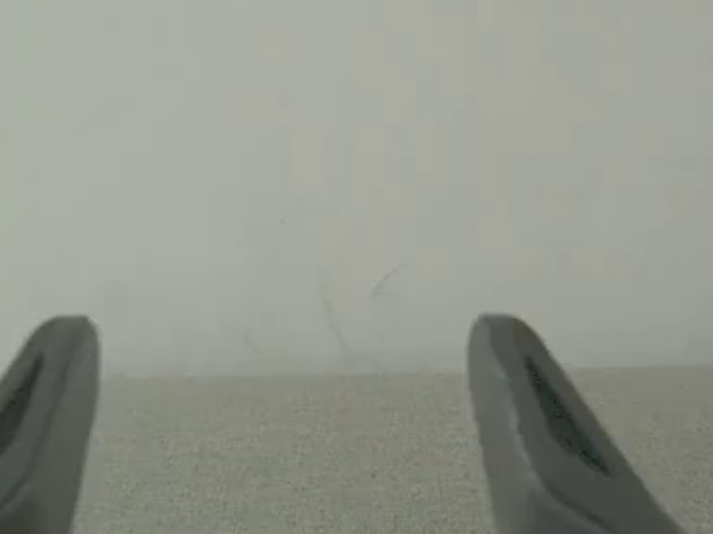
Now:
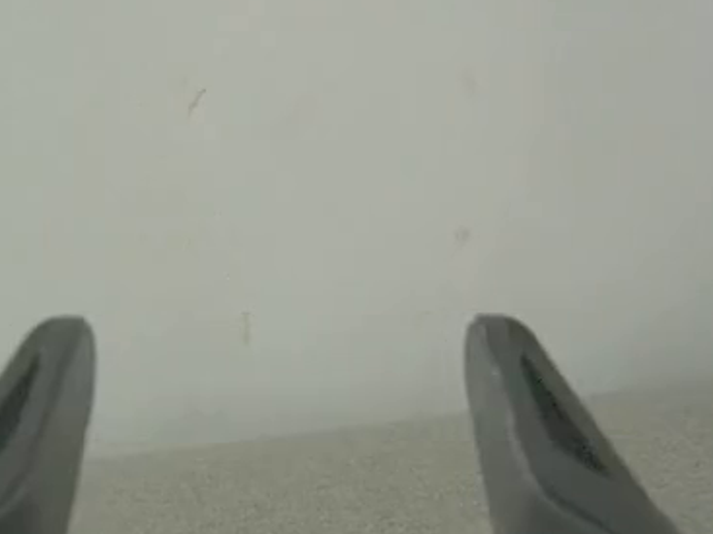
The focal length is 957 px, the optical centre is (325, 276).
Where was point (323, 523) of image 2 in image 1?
out of view
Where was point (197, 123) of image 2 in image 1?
out of view
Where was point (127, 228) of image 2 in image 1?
[654, 179]
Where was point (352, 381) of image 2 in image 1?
out of view
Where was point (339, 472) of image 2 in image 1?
out of view
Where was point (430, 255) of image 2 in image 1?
out of view
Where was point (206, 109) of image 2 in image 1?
out of view
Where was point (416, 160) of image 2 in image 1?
out of view
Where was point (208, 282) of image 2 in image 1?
out of view
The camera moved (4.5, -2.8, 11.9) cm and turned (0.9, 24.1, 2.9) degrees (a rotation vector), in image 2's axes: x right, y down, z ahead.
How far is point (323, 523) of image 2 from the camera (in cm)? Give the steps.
In image 1: out of view, so can't triangulate
Depth ≈ 35.2 cm
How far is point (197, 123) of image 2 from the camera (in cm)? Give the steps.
In image 1: out of view, so can't triangulate
Depth ≈ 47.8 cm
